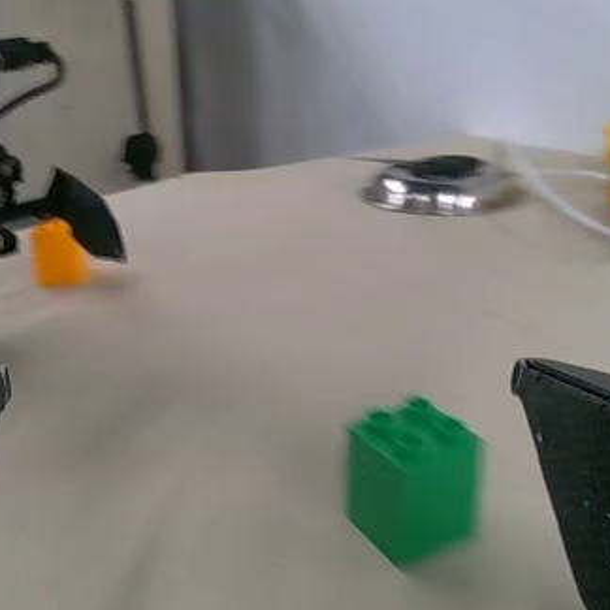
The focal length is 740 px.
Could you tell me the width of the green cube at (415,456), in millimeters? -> roughly 42 millimeters
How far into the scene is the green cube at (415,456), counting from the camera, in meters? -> The camera is 0.231 meters from the green cube at (415,456).
